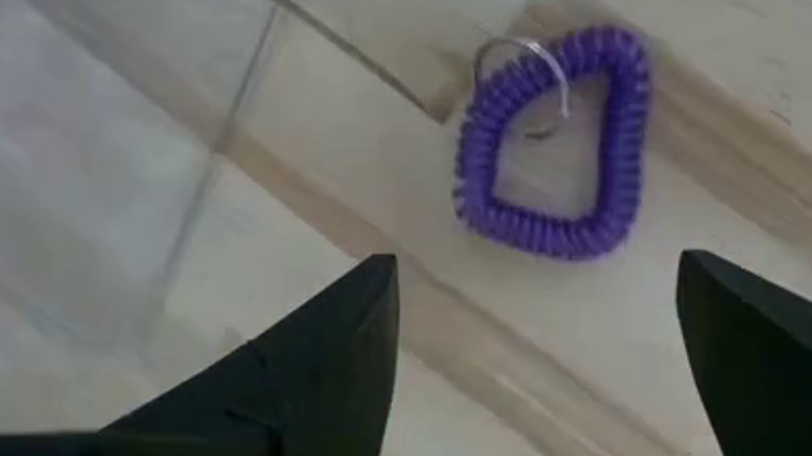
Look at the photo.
Prompt: Gripper-to-coiled purple keychain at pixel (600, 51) alignment offset, please.
Response: right 13 mm, up 31 mm

Prompt: How far forward of the tool tip is the coiled purple keychain, along the tool axis?
Response: about 44 mm

